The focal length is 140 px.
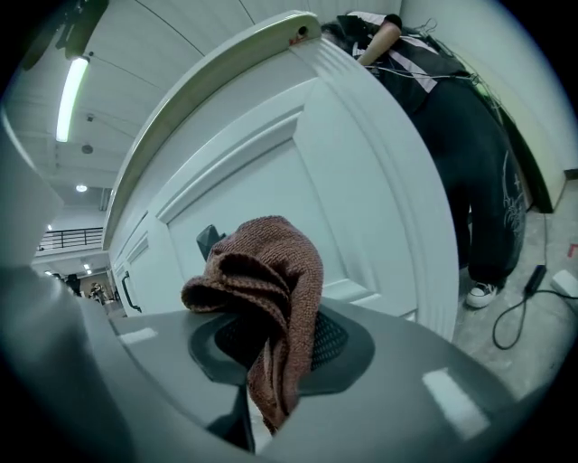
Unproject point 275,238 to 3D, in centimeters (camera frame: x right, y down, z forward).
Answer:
(-0.8, 0.7, 8.3)

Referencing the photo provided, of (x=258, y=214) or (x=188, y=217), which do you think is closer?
(x=258, y=214)

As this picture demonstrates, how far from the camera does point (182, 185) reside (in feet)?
0.44

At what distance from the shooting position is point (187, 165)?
130 millimetres

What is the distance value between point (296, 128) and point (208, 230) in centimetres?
11.7

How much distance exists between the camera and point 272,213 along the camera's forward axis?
115 mm

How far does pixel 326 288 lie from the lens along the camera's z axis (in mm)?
104

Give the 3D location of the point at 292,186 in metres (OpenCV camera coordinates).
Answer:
(0.003, -0.033, 0.109)

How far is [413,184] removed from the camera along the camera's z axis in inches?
3.21

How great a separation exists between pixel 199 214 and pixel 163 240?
0.09m

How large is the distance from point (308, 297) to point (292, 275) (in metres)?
0.02

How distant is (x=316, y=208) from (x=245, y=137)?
91 mm

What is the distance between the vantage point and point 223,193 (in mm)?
128

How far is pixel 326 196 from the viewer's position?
0.10m

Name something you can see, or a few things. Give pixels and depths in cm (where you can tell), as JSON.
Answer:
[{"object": "cloth", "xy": [266, 307]}, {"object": "drawer panel", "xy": [270, 189], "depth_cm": 11.4}]

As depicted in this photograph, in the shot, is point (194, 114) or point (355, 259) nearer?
point (355, 259)

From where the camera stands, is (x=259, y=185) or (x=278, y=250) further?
(x=259, y=185)

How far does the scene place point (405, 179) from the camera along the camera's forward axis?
8.3cm
